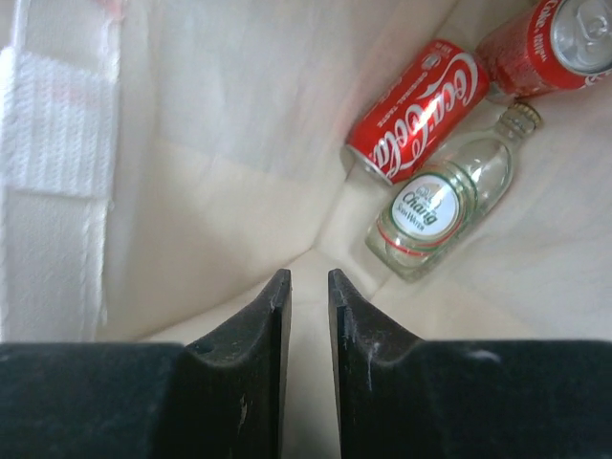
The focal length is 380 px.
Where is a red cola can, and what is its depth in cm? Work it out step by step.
Pixel: (443, 85)
Edge pixels: (391, 86), (446, 137)
Size in the image = sqrt((446 - 391)^2 + (137 - 86)^2) = 75 px
Real size: about 5.8 cm
Depth = focal length * real size / size in the image = 380 * 5.8 / 75 = 29.4 cm
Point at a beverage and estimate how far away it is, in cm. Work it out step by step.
Pixel: (453, 191)
Edge pixels: (385, 263), (532, 108)
Size in the image = sqrt((532 - 385)^2 + (263 - 108)^2) = 214 px
Real size: about 17.0 cm
Depth = focal length * real size / size in the image = 380 * 17.0 / 214 = 30.2 cm
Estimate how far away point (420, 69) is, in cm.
28.4
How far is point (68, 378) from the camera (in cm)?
3.3
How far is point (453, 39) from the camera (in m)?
0.321
